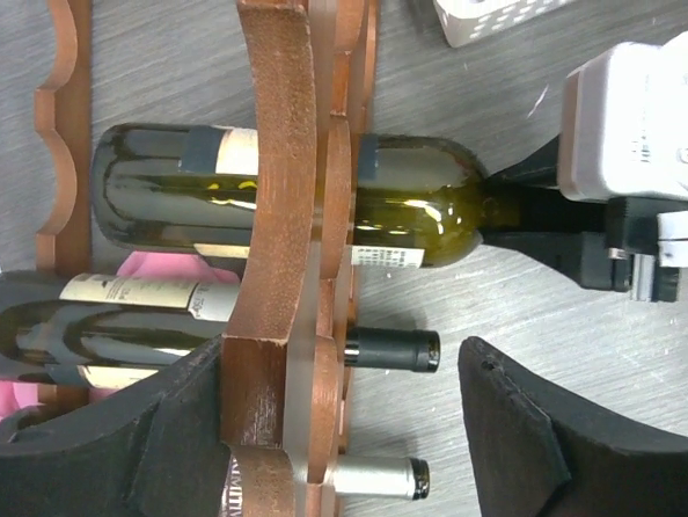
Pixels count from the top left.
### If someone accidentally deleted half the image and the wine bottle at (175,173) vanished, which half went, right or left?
Left

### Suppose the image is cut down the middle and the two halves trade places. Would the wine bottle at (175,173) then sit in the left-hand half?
No

